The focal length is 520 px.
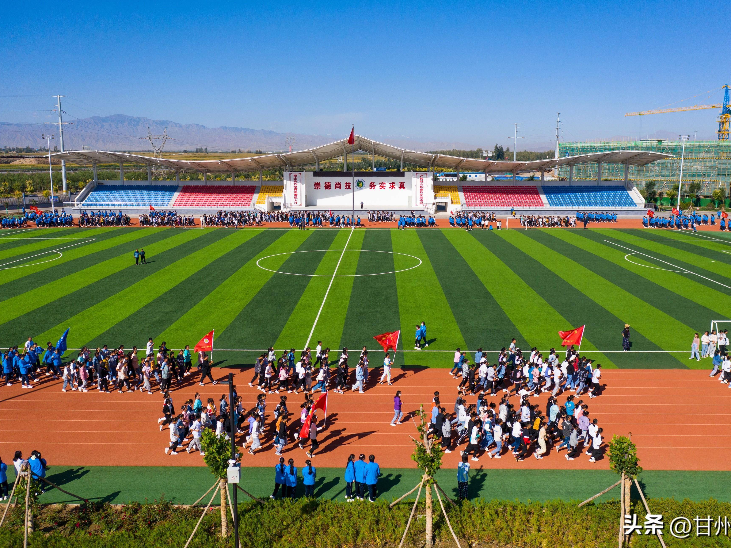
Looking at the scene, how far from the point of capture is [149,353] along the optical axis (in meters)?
20.4

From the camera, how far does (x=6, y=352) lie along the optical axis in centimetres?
2179

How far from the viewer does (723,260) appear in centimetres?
4041

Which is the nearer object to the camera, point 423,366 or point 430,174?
point 423,366

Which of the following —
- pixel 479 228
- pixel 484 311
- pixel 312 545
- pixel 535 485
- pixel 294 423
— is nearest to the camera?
pixel 312 545

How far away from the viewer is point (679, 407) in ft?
58.5

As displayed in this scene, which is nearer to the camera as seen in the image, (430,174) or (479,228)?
(479,228)

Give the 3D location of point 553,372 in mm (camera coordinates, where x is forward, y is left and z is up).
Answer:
(19037, -6962, -3642)

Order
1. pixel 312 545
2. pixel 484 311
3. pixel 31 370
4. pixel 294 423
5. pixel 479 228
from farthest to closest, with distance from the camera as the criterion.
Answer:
1. pixel 479 228
2. pixel 484 311
3. pixel 31 370
4. pixel 294 423
5. pixel 312 545

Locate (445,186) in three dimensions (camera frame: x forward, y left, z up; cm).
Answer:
(7834, -1212, 1333)

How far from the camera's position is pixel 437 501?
12670 mm

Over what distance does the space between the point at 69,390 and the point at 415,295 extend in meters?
18.8

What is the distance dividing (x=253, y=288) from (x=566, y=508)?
24.8m

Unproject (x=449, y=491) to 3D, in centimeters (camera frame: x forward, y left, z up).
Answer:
(1340, -219, -565)

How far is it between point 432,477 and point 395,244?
38.9 m

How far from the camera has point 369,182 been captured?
7488 cm

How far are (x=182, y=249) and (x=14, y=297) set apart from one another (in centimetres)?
1602

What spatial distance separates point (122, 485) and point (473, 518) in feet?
29.9

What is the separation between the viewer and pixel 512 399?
18.6 metres

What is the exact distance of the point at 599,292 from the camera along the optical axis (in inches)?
1257

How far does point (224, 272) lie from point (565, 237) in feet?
114

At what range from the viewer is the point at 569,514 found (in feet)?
38.5

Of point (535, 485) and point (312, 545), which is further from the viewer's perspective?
point (535, 485)
